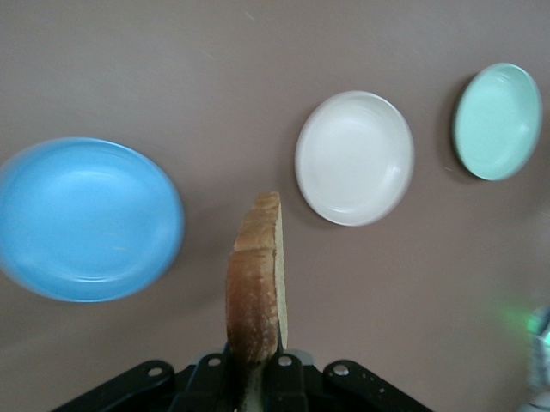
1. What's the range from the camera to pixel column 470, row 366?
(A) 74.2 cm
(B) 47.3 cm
A
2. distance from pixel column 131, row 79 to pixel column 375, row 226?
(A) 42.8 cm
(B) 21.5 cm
A
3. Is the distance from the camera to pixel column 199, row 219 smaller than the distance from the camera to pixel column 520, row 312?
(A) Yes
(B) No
A
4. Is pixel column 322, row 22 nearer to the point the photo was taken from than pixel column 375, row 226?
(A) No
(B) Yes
B
